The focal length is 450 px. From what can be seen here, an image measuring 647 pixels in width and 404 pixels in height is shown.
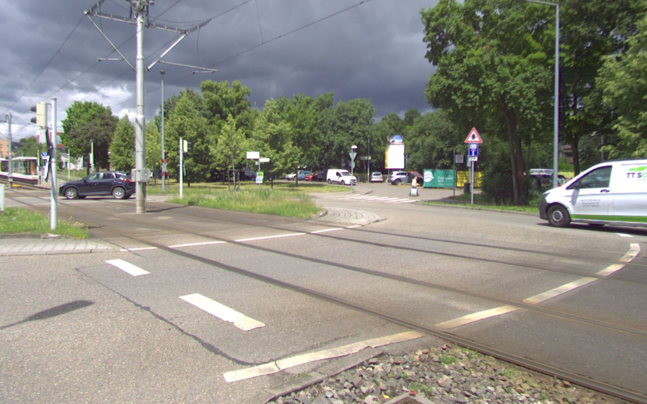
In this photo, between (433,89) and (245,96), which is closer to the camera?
(433,89)

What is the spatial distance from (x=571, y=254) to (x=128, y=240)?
8.35 m

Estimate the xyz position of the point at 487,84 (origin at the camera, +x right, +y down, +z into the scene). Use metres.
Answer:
(8.44, -5.92, 23.96)

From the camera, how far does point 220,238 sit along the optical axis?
9634mm

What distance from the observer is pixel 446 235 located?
10.4 metres

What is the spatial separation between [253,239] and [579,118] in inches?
809

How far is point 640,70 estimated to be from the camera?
17.2m

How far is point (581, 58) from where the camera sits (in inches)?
971

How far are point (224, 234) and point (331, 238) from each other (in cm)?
254

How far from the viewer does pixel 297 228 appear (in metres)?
11.5

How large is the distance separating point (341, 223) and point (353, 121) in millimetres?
49332

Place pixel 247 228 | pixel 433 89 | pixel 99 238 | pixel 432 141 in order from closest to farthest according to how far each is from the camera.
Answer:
pixel 99 238, pixel 247 228, pixel 433 89, pixel 432 141

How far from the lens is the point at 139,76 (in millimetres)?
16342

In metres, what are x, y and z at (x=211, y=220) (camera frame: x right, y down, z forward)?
(-3.36, 0.55, 13.46)

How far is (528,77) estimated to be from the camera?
76.1ft

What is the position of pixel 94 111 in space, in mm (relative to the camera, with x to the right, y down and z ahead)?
(-38378, -14704, 72577)

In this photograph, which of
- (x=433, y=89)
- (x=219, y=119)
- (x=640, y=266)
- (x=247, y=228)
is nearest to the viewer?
(x=640, y=266)

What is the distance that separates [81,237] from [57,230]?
33.8 inches

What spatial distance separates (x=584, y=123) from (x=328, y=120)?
4074 centimetres

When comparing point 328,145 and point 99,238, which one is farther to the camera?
point 328,145

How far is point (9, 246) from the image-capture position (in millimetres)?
8423

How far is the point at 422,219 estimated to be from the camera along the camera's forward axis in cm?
1439

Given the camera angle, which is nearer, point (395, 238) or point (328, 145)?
point (395, 238)
